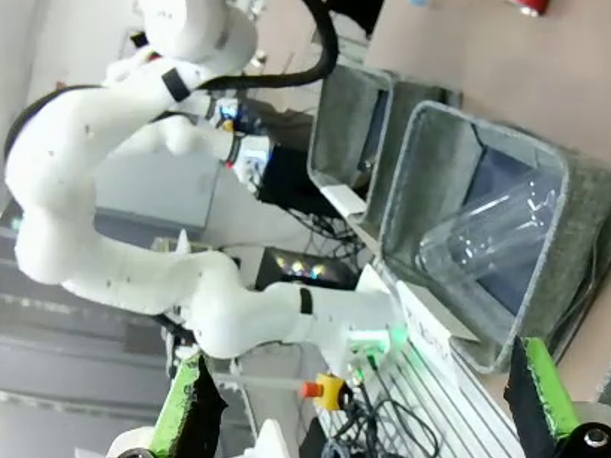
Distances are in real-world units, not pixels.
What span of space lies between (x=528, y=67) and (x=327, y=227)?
1835 millimetres

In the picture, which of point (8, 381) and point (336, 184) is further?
point (8, 381)

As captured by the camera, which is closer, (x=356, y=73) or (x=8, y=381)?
(x=356, y=73)

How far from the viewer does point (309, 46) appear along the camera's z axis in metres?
1.823

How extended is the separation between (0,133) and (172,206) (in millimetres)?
2082

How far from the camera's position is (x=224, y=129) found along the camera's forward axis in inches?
85.39

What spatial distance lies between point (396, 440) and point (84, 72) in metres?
5.618

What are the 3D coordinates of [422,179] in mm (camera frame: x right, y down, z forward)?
(149, -63, 686)

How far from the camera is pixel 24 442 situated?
3.035 m

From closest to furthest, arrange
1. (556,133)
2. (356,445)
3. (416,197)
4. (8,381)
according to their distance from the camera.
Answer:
1. (556,133)
2. (416,197)
3. (356,445)
4. (8,381)

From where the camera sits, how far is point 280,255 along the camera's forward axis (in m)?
2.853

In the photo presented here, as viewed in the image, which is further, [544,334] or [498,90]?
[498,90]

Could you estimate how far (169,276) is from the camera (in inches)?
35.35

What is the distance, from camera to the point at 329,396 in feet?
3.785

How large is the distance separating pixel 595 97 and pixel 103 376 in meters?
4.060

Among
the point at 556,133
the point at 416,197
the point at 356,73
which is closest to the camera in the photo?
the point at 556,133

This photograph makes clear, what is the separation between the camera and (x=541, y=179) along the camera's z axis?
1.831 ft

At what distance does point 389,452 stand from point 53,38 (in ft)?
18.825

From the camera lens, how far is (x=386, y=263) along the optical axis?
0.702 metres

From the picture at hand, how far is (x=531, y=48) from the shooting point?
0.614 m

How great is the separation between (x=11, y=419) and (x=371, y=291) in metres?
3.132

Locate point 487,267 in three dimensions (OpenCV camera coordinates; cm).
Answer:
(21.7, 4.6, 62.3)

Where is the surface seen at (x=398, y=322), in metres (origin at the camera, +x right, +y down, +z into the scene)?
(0.179, 0.183, 1.036)
